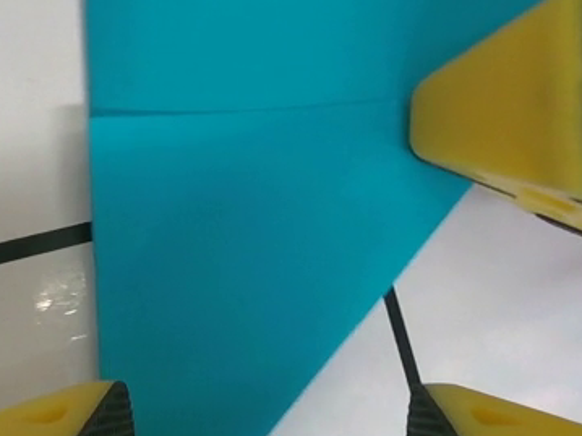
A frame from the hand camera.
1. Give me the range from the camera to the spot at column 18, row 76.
12.6 cm
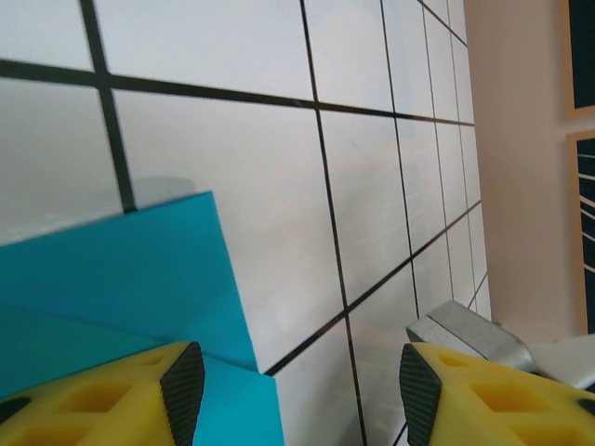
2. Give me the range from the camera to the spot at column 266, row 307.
13.5 cm
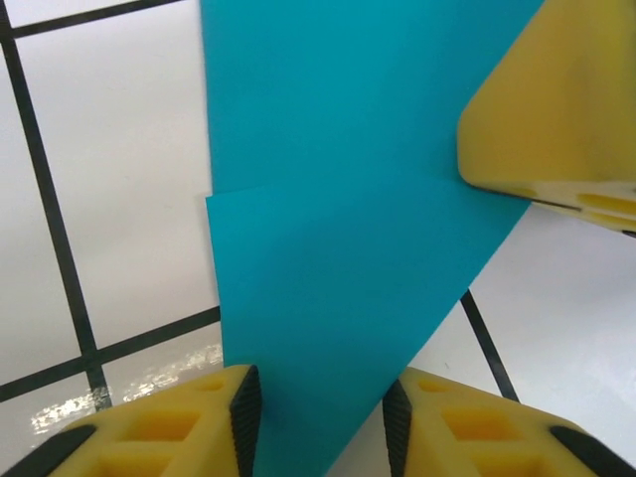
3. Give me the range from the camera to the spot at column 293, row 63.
11.8 cm
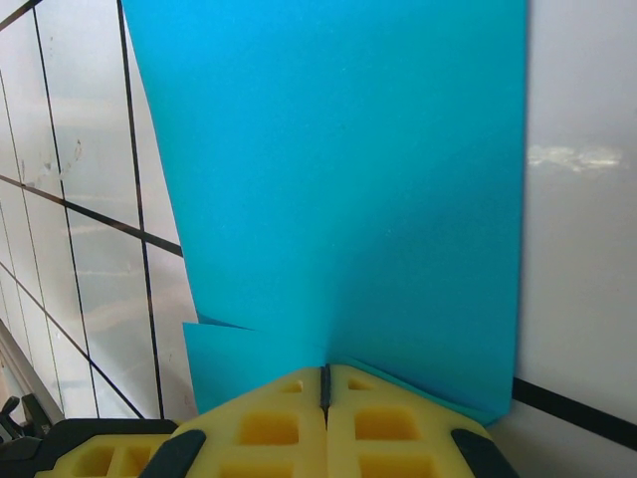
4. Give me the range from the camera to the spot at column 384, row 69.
6.9 cm
